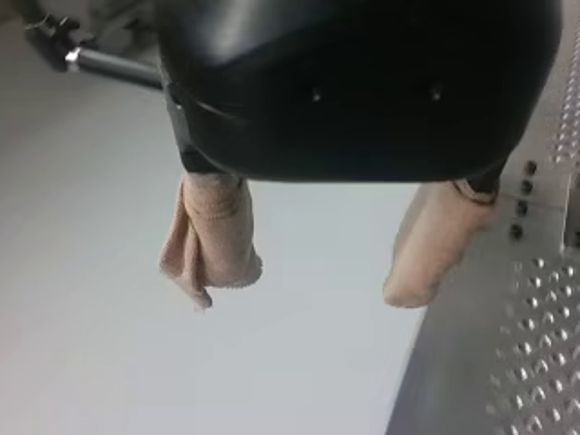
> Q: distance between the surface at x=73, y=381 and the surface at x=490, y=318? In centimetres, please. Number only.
95
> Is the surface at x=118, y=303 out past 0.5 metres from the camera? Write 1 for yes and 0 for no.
1
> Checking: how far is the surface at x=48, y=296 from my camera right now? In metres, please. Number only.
1.26
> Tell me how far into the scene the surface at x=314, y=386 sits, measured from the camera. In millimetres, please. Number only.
771
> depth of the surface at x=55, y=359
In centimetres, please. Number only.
112
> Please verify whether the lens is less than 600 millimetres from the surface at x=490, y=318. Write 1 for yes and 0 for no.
1
